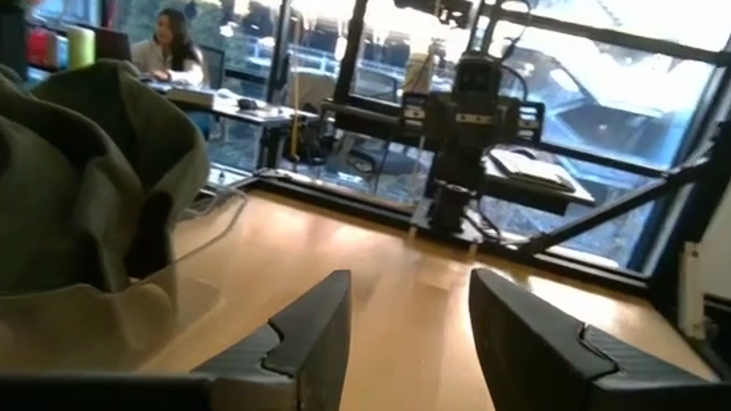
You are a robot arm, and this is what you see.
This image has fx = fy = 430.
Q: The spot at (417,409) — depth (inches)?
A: about 14.4 in
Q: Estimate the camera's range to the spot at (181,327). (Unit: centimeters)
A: about 38.7 cm
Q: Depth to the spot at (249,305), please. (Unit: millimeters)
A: about 456 mm
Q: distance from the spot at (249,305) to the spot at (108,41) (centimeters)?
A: about 264.4 cm
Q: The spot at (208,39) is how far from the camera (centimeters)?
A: about 357.2 cm
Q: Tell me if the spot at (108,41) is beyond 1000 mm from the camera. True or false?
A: true
